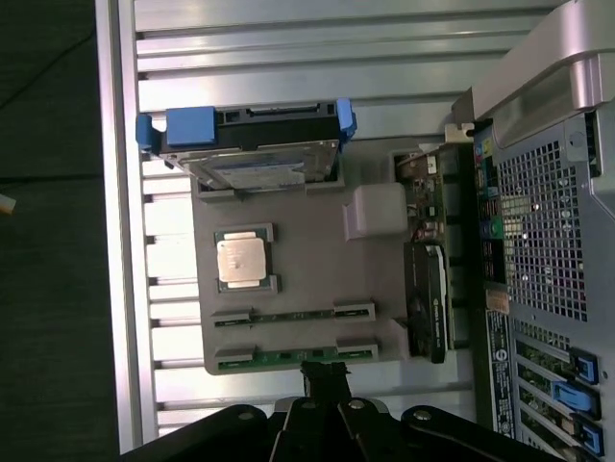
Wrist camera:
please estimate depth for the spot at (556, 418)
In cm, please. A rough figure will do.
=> It's about 27 cm away.
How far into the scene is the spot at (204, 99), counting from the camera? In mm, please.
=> About 367 mm from the camera.
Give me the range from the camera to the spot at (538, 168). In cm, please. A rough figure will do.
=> It's 26 cm away.
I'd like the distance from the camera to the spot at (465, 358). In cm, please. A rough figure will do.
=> The spot at (465, 358) sits about 36 cm away.
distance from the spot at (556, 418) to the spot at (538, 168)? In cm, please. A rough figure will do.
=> Close to 18 cm.
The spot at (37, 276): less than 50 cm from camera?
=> No.
